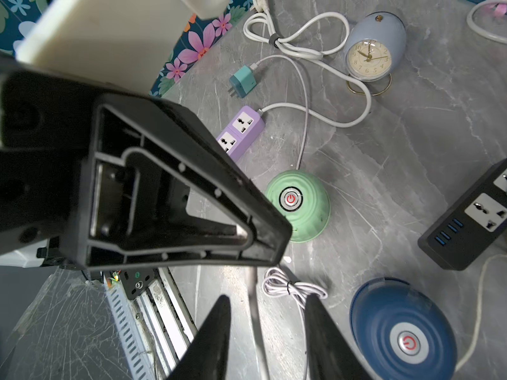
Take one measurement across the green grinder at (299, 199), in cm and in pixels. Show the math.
Actual span ≈ 8.6 cm
Edge pixels: (284, 172), (319, 234)
Span in the image = √((319 - 284)² + (234 - 172)²) = 71 px
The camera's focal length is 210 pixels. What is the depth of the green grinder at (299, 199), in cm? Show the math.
Distance from the camera = focal length × actual span / span in the image = 210 × 8.6 / 71 = 25.4 cm
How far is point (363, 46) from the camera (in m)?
0.32
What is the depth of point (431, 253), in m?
0.28
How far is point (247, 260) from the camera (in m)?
0.08
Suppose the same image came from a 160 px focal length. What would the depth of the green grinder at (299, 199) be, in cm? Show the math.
Distance from the camera = focal length × actual span / span in the image = 160 × 8.6 / 71 = 19.4 cm
